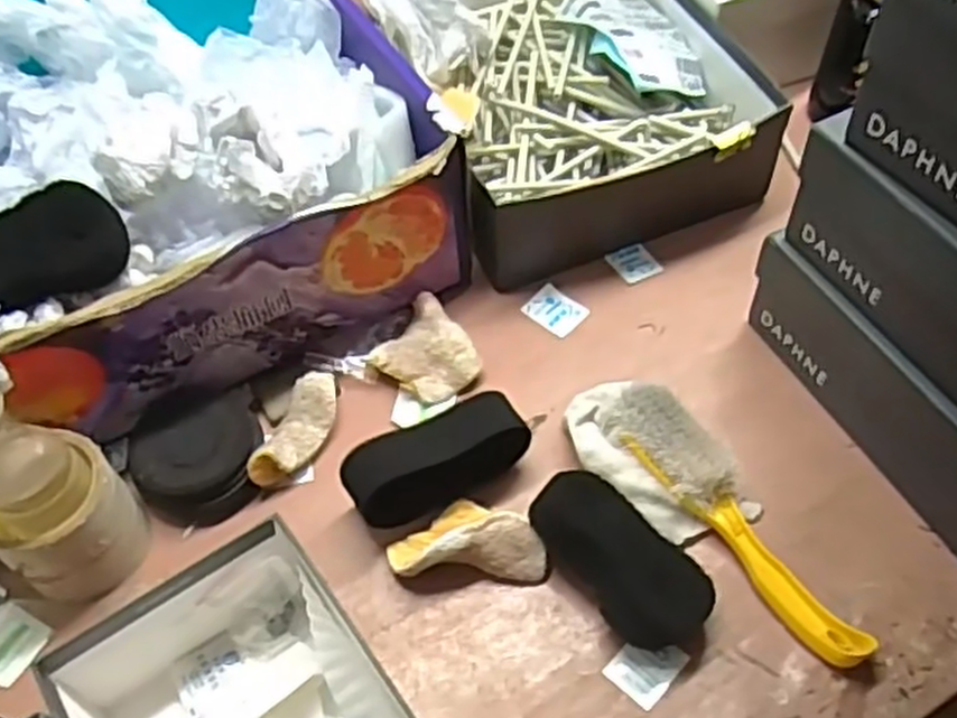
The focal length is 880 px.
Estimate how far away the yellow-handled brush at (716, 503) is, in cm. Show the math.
Opposite edges: (618, 394), (870, 659)
True size across the line of sight ≈ 24.1 cm
Size in the image = √((870 − 618)² + (659 − 394)²) = 366 px
Distance = focal length × true size ÷ size in the image = 880 × 24.1 ÷ 366 = 57.9 cm
